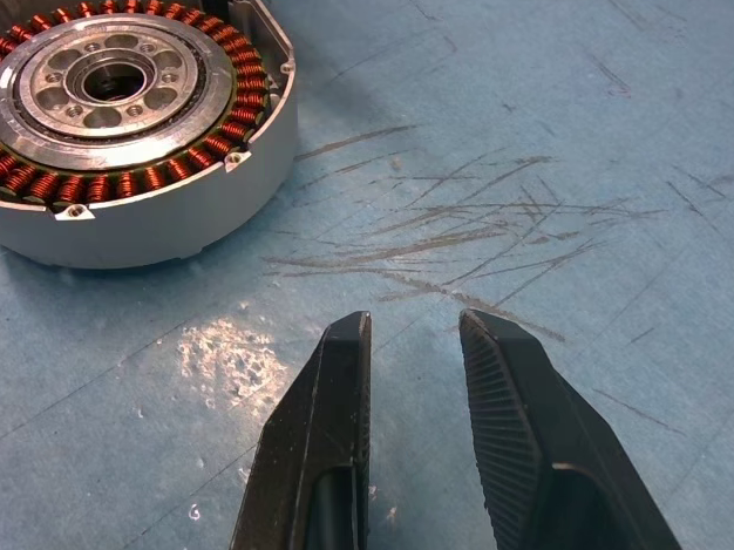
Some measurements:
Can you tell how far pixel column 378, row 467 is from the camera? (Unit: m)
0.111 metres.
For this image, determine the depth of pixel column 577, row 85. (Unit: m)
0.183 metres.
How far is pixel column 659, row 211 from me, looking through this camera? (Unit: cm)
15.6 centimetres.
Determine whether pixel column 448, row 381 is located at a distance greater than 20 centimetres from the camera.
No.
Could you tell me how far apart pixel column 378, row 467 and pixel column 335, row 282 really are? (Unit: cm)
5.0 centimetres.
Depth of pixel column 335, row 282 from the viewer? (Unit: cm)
13.2 centimetres.
